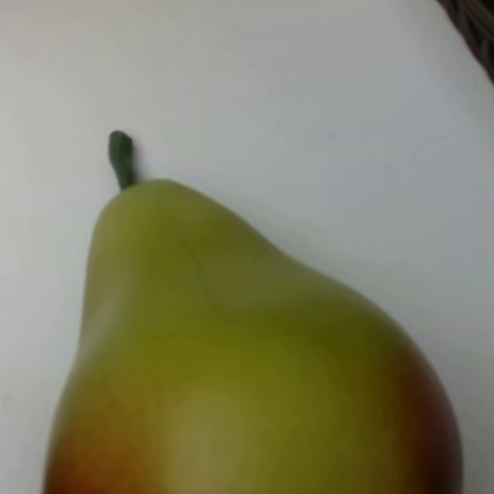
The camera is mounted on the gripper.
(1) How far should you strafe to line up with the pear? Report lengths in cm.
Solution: 0.5 cm to the left.
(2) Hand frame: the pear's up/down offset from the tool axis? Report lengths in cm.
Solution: 2.1 cm up.
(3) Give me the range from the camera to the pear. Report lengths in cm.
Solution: 9.3 cm.
